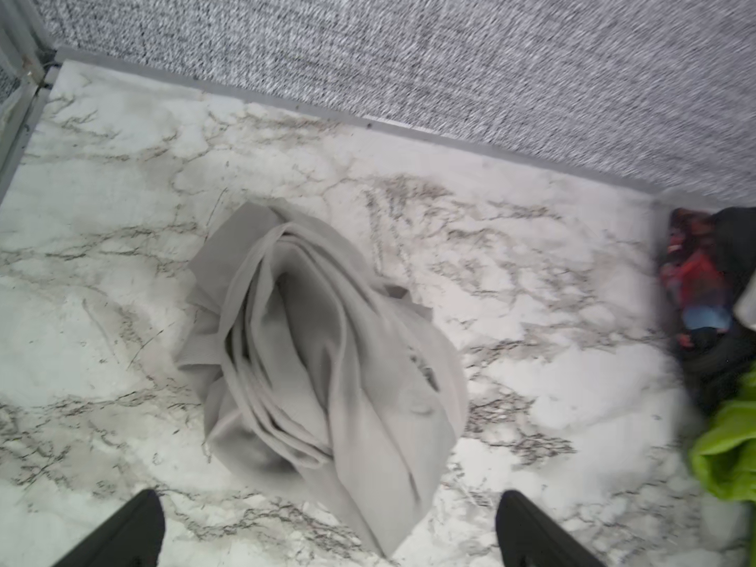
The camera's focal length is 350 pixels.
hand lined up w/ the cloth at (326, 375) to within 2 cm? (yes/no)
=> No.
How far ahead of your fingertips is the cloth at (326, 375), counting only the way the gripper faces (centimeters)?
=> Around 10.8 cm.
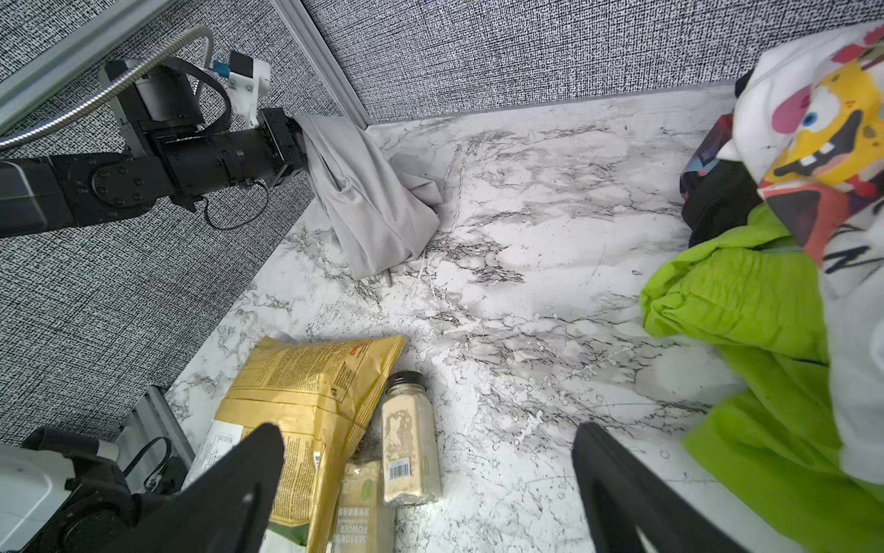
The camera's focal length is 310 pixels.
hand lined up w/ the cloth at (385, 225) to within 5 cm? (yes/no)
=> No.
How far ahead of your fingertips is the cloth at (385, 225), counting only the way the gripper faces (centimeters)?
=> Around 33.9 cm.
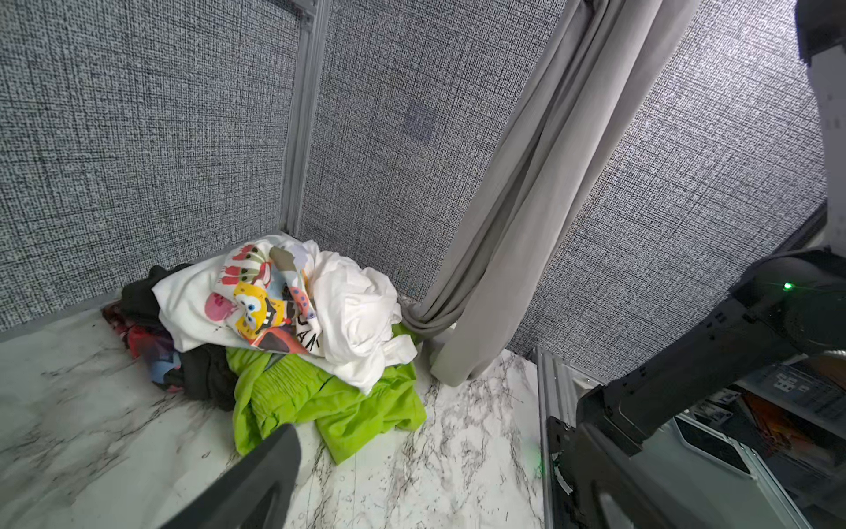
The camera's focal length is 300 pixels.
How far ahead of your fingertips is the bright green garment at (295, 393), counting only the way the gripper faces (centimeters)?
=> Around 20.7 cm.
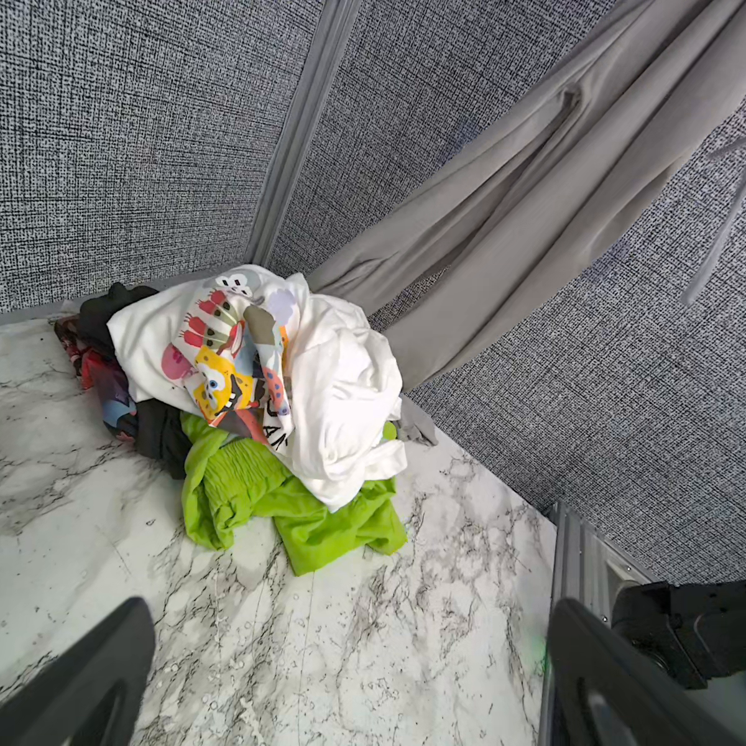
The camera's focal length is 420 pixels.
How far ahead of your fingertips is the bright green garment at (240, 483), counting only the way the gripper faces (centimeters)?
=> Around 25.2 cm.
